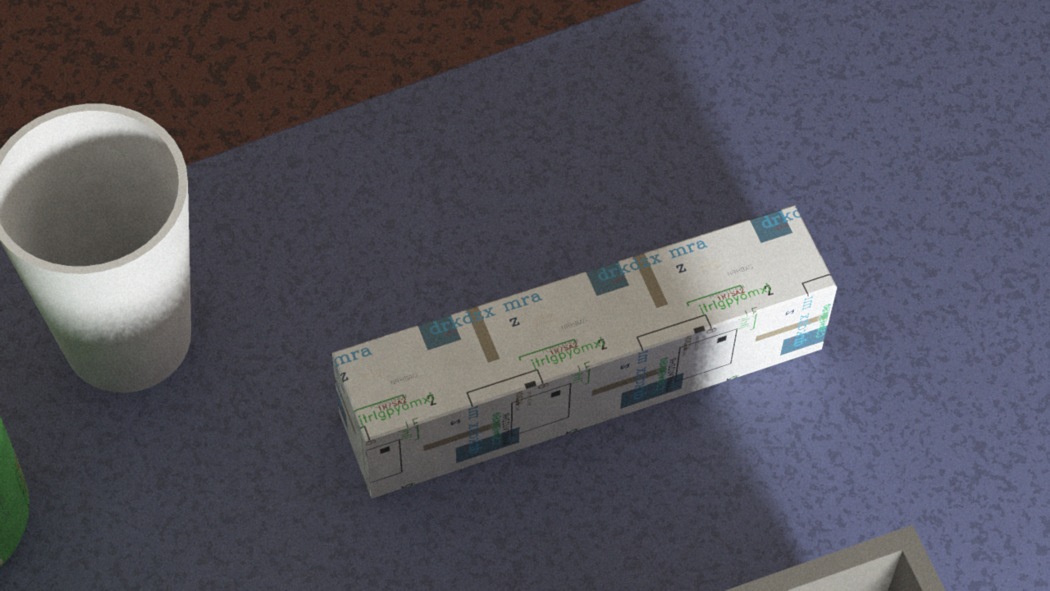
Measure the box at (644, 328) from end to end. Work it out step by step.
Actual span ≈ 18.4 cm
Opposite edges: (345, 427), (826, 268)
Apparent span = √((826 − 345)² + (427 − 268)²) = 507 px
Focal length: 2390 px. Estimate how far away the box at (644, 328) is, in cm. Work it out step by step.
Distance from the camera = focal length × actual span / apparent span = 2390 × 18.4 / 507 = 86.7 cm
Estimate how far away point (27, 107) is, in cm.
174.6
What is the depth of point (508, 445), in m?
0.879
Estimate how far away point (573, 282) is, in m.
0.866
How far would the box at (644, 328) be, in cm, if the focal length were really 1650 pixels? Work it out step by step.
Distance from the camera = focal length × actual span / apparent span = 1650 × 18.4 / 507 = 59.9 cm
